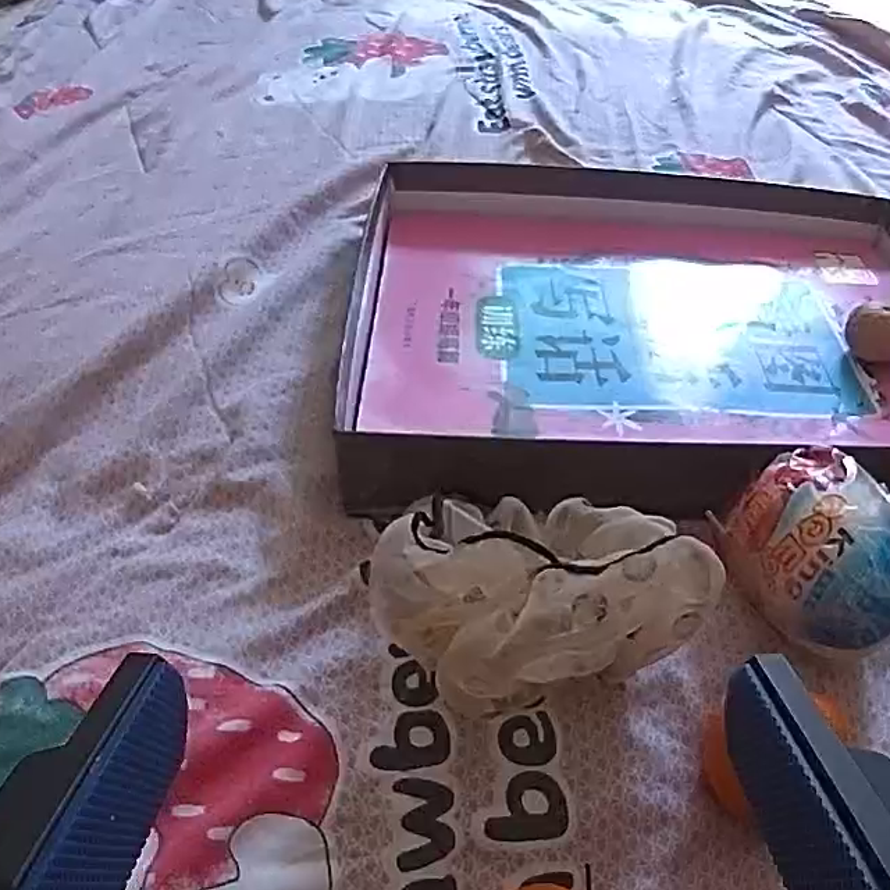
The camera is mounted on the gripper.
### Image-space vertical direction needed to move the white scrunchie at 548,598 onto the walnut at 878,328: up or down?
Up

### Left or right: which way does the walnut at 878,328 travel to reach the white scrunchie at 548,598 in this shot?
Left

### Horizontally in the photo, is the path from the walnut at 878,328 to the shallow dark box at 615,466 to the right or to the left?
Left

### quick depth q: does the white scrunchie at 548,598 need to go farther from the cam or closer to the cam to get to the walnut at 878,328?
Farther

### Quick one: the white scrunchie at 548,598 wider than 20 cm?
No

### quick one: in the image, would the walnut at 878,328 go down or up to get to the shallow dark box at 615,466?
Down

